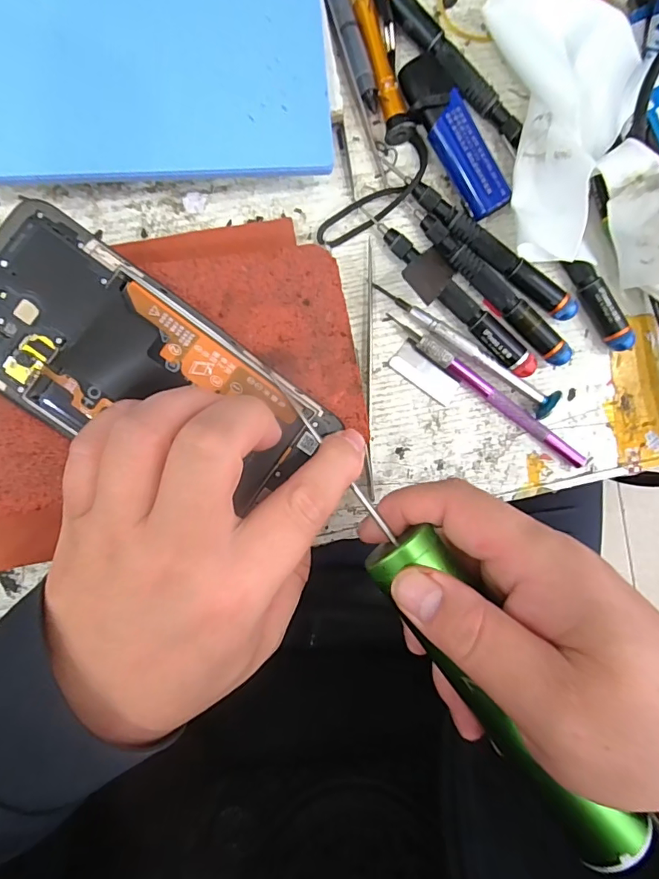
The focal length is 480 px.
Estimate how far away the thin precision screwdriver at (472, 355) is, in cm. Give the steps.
Edge pixels: (372, 285), (561, 399)
True size across the line of sight ≈ 11.6 cm
Size in pixels = √((561 − 372)² + (399 − 285)²) = 221 px
Distance = focal length × true size ÷ size in pixels = 480 × 11.6 ÷ 221 = 25.2 cm
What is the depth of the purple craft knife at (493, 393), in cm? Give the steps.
Edge pixels: (387, 315), (581, 467)
True size across the line of sight ≈ 13.3 cm
Size in pixels = √((581 − 387)² + (467 − 315)²) = 246 px
Distance = focal length × true size ÷ size in pixels = 480 × 13.3 ÷ 246 = 26.0 cm
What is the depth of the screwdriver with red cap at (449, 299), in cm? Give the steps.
Edge pixels: (378, 227), (532, 374)
True size across the line of sight ≈ 11.1 cm
Size in pixels = √((532 − 378)² + (374 − 227)²) = 213 px
Distance = focal length × true size ÷ size in pixels = 480 × 11.1 ÷ 213 = 25.0 cm
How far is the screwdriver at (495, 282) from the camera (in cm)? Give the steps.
Edge pixels: (423, 219), (568, 362)
True size across the line of sight ≈ 10.8 cm
Size in pixels = √((568 − 423)² + (362 − 219)²) = 204 px
Distance = focal length × true size ÷ size in pixels = 480 × 10.8 ÷ 204 = 25.4 cm
